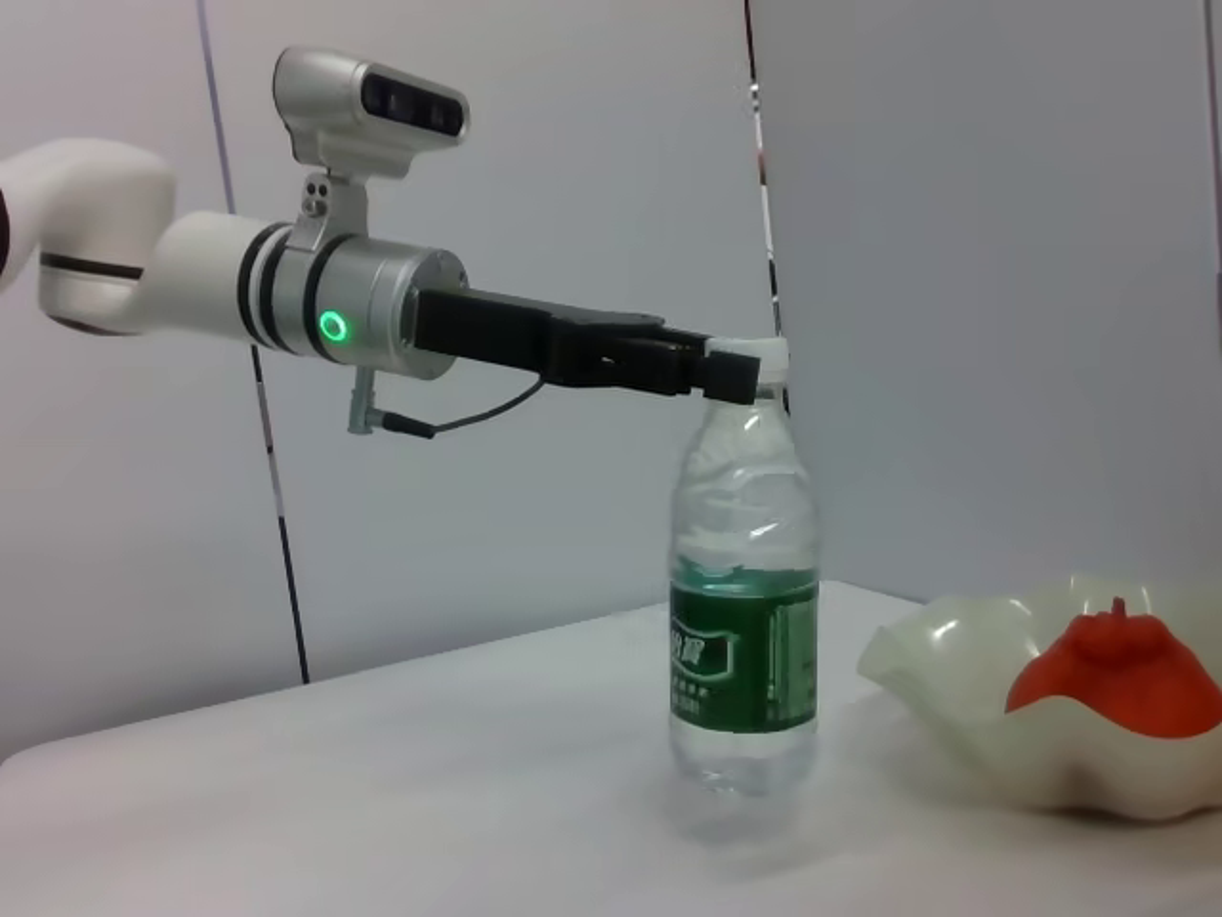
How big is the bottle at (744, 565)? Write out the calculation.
Real size ≈ 18.0 cm
Endpoints: (744, 341), (744, 793)
Size in the image = 793 − 341 = 452 px
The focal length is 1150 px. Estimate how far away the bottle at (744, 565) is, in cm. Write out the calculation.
Depth = focal length × real size ÷ size in the image = 1150 × 18.0 ÷ 452 = 45.8 cm
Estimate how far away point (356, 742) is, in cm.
67.4
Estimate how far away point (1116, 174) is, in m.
0.619
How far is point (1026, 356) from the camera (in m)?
0.698
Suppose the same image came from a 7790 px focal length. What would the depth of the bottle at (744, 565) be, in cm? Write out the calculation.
Depth = focal length × real size ÷ size in the image = 7790 × 18.0 ÷ 452 = 310.2 cm
